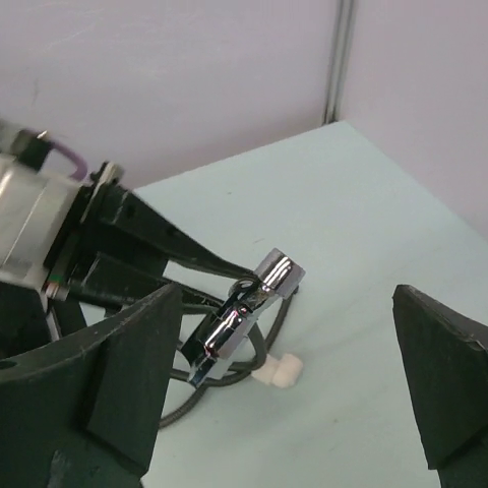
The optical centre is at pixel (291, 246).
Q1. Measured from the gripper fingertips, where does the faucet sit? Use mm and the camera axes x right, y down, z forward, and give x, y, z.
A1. (-23, 20, 69)

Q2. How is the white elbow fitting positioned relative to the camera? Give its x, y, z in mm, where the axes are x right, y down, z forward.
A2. (-18, 174, 544)

